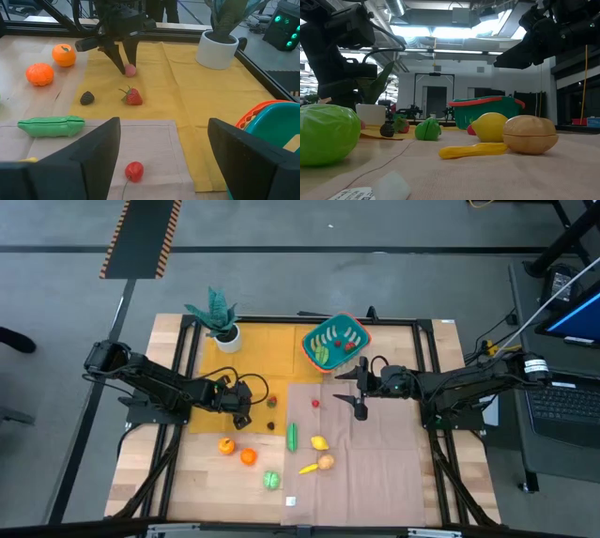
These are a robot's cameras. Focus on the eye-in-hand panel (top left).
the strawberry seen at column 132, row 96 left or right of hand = left
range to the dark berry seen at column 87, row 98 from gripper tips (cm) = 26
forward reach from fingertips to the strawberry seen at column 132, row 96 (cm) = 23
